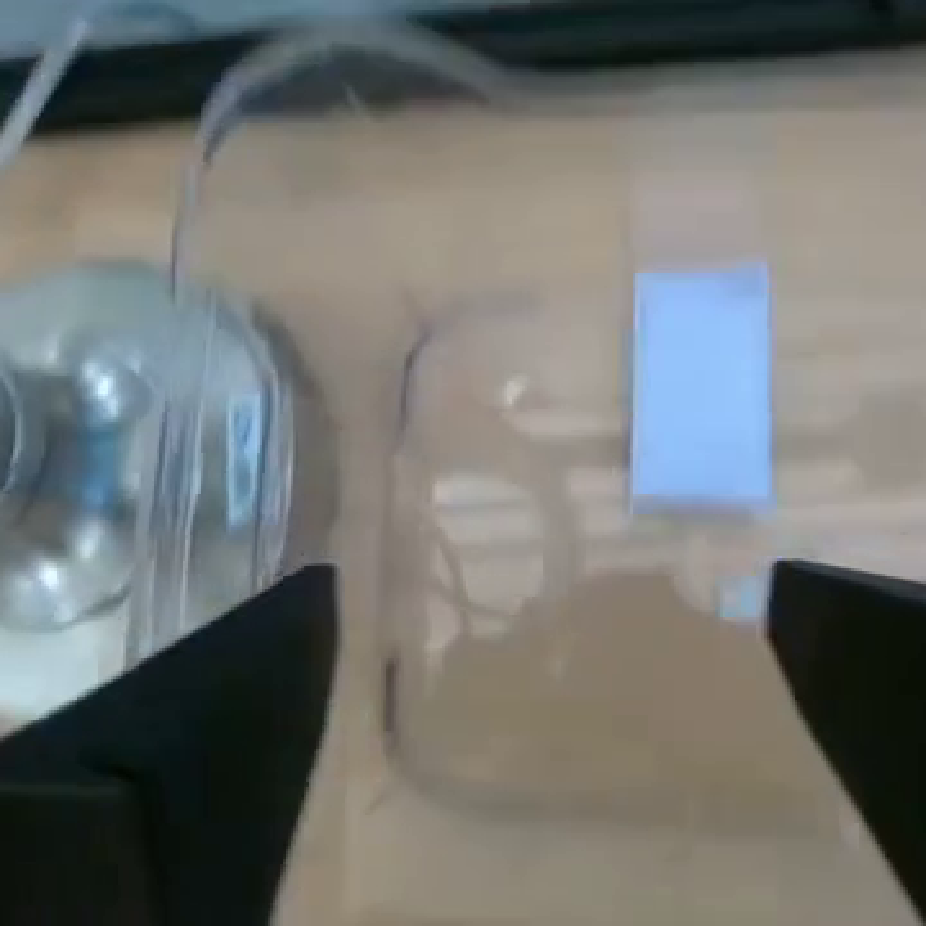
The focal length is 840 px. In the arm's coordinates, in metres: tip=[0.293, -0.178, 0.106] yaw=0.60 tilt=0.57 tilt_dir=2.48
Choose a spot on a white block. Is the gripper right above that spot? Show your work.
White block: pixel (700, 387)
Where the gripper would land: (610, 606)
Gap right in the image ≈ 0.026 m
Gap up in the image ≈ 0.055 m
Image right, in the arm's axes = (cos(yaw), sin(yaw)) = (cos(0.60), sin(0.60)) = (0.825, 0.565)
Image up, in the arm's axes = (-sin(yaw), cos(yaw)) = (-0.565, 0.825)
Move = gap right × image right + gap up × image up = 0.026 × (0.825, 0.565) + 0.055 × (-0.565, 0.825) = (-0.010, 0.060) m
Goal = tip + move = (0.293, -0.178) + (-0.010, 0.060) = (0.283, -0.118) m
Length of the move = √((-0.010)² + 0.060²) = 0.061 m
Lined up (within 0.02 m)? 0.061 ≥ 0.02, so no
